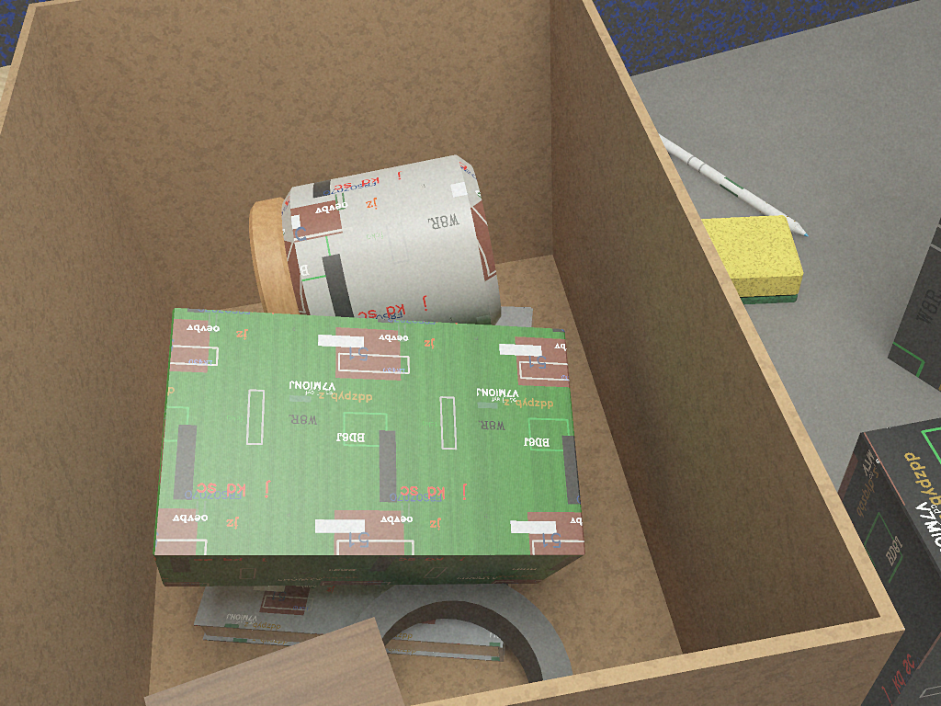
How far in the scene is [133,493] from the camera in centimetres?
48.6

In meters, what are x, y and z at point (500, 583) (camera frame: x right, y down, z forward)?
(0.014, 0.104, 0.435)

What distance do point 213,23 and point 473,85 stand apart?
0.141 m

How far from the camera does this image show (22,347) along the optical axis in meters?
0.380

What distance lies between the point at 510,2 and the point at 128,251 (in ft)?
0.833

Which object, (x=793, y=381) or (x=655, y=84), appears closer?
(x=793, y=381)

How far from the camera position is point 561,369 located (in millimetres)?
413

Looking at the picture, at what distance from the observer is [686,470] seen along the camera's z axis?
387 mm

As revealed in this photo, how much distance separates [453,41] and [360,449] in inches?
9.70

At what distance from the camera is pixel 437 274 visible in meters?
0.416

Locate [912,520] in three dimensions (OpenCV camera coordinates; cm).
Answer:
(16.3, 6.2, 35.5)

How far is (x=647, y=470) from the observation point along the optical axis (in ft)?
1.512

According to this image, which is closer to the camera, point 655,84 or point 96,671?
point 96,671

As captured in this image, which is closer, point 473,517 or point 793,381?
point 473,517

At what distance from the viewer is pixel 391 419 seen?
38.7 cm

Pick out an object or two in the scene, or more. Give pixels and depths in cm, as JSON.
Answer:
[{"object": "pen", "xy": [729, 185], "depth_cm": 66.7}, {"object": "jar", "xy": [379, 246], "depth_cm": 41.3}]

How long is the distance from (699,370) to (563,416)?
2.98 inches

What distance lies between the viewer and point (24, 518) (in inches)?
13.98
